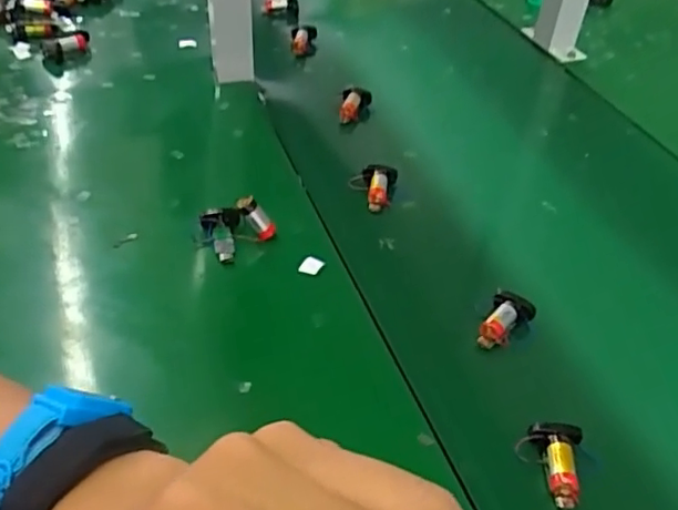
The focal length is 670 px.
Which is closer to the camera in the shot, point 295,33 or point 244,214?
point 244,214

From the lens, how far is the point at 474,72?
0.839 metres

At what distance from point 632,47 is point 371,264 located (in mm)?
585

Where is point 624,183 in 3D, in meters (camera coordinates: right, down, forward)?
(0.295, -0.074, 0.688)

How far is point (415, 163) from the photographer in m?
0.680

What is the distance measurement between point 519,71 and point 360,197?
14.17 inches

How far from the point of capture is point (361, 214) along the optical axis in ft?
2.011

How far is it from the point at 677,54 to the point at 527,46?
26.4cm

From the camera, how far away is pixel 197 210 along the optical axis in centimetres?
58.1

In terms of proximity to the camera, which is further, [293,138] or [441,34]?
[441,34]

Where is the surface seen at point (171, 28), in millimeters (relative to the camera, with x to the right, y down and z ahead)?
(-217, -293, 861)

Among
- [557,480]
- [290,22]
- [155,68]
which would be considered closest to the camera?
[557,480]

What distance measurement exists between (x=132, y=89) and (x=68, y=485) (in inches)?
22.93

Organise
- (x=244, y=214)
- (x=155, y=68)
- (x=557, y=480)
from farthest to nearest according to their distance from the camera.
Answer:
(x=155, y=68) → (x=244, y=214) → (x=557, y=480)

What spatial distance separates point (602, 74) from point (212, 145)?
502 mm

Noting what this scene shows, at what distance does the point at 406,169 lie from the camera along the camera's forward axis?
65.8cm

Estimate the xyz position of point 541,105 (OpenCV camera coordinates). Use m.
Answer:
(0.240, -0.177, 0.790)

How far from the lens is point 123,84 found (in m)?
0.737

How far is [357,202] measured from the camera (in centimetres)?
62.2

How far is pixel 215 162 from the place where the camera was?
24.72 inches

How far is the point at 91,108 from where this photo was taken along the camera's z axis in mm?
689

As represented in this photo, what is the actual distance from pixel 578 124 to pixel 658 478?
0.411 m

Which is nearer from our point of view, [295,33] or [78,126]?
[78,126]
